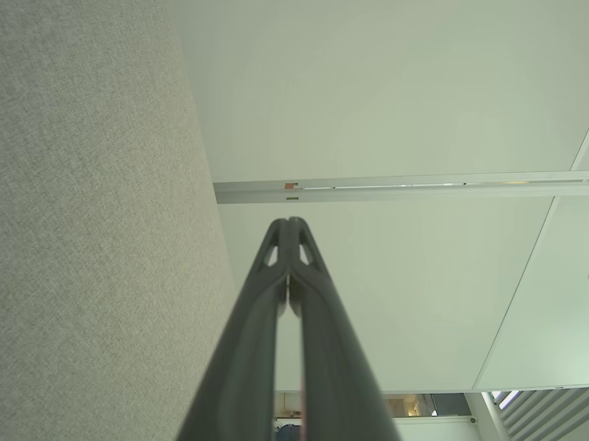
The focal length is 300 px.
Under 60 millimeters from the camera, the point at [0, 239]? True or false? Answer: false
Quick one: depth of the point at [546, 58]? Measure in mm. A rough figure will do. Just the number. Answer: 623
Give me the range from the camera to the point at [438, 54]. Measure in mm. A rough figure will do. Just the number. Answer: 633
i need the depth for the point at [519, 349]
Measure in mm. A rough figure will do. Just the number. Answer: 1086
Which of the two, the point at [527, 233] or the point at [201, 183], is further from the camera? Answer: point at [527, 233]
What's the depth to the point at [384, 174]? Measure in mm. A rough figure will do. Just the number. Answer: 788
